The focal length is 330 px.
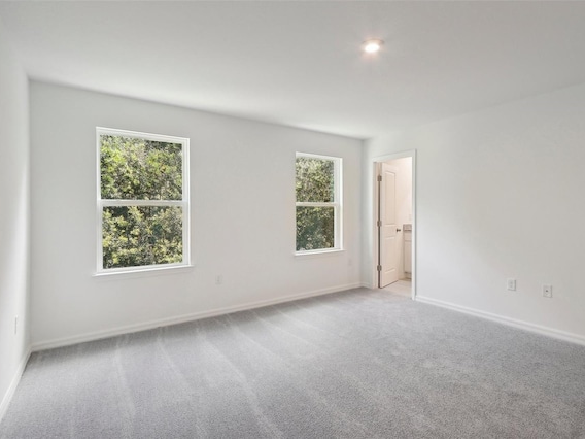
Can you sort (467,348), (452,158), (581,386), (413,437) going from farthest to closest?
1. (452,158)
2. (467,348)
3. (581,386)
4. (413,437)

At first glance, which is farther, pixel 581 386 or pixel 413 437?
pixel 581 386

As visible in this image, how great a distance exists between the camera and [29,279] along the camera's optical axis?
2977mm

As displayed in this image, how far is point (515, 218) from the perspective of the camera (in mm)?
3440

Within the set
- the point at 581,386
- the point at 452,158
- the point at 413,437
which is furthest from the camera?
the point at 452,158

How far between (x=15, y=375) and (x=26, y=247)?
992mm

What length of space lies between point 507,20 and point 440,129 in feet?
7.44

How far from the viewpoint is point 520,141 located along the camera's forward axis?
3383 millimetres

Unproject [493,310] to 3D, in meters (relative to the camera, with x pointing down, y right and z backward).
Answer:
(1.03, 2.28, -3.64)

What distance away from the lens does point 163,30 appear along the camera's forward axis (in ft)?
7.15

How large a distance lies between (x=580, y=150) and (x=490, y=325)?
6.34 ft

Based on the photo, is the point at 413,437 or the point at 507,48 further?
the point at 507,48

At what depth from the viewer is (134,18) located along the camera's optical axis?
2058 mm

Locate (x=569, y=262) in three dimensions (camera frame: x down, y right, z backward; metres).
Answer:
(0.41, 2.64, -3.04)

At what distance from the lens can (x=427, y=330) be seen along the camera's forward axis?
3.39m

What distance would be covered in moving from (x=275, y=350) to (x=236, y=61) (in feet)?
8.00

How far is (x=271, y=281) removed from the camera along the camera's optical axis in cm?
444

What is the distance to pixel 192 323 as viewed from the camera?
12.1ft

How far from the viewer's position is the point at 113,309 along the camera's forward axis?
3.39m

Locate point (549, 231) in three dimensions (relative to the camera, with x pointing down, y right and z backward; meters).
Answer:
(0.12, 2.55, -3.17)

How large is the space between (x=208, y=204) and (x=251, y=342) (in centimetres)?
167

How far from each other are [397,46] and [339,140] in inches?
109
